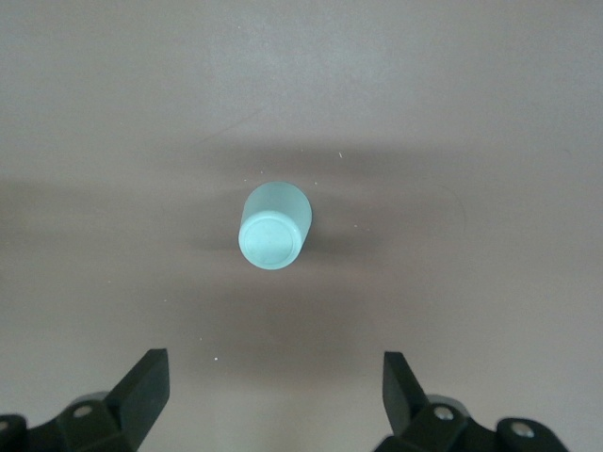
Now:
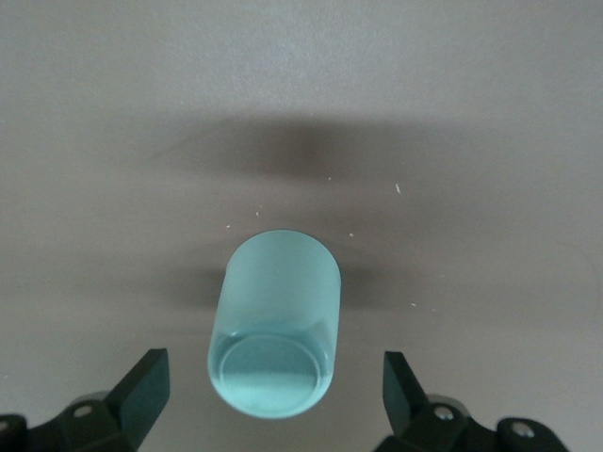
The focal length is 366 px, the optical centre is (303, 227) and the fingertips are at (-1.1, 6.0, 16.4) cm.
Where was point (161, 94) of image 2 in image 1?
[207, 105]
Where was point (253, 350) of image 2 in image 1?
[262, 228]
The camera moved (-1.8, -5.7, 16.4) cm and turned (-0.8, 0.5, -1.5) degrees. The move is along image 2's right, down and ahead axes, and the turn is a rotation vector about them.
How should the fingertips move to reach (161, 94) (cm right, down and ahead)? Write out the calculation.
Match in image 1: (207, 105)
Lens distortion: small
Without the rotation = (207, 105) rotated by (0.8, -0.5, 1.5) degrees = (206, 96)
Shift in x = 206 - 161 = 45 px
Pixels from centre = 206 - 303 = -97 px
Depth = (focal length * move right - pixels from centre * move ahead) / shift = (366 * (-1.8) - (-97) * 16.4) / 45 = (-658.8 - (-1590.8)) / 45 = 932 / 45 = 20.7 cm
Right of the camera = (x - centre x) * depth / focal length = (161 - 303) * 20.7 / 366 = -8.0 cm
Down from the camera = (y - centre y) * depth / focal length = (94 - 227) * 20.7 / 366 = -7.5 cm
Offset = (right, down, depth) - fingertips = (-8.0, -7.5, 20.7) - (-1.1, 6.0, 16.4) = (-6.9, -13.5, 4.3) cm
Between the fingers? no
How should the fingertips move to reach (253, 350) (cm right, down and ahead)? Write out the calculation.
Match in image 1: (262, 228)
Lens distortion: small
Without the rotation = (262, 228) rotated by (0.8, -0.5, 1.5) degrees = (259, 222)
Shift in y = 222 - 350 = -128 px
Pixels from centre = 222 - 227 = -5 px
Depth = (focal length * move down - pixels from centre * move ahead) / shift = (366 * (-5.7) - (-5) * 16.4) / (-128) = (-2086.2 - (-82)) / (-128) = -2004.2 / (-128) = 15.7 cm
Right of the camera = (x - centre x) * depth / focal length = (253 - 303) * 15.7 / 366 = -2.1 cm
Down from the camera = (y - centre y) * depth / focal length = (350 - 227) * 15.7 / 366 = 5.3 cm
Offset = (right, down, depth) - fingertips = (-2.1, 5.3, 15.7) - (-1.1, 6.0, 16.4) = (-1.0, -0.7, -0.7) cm
Between the fingers? yes
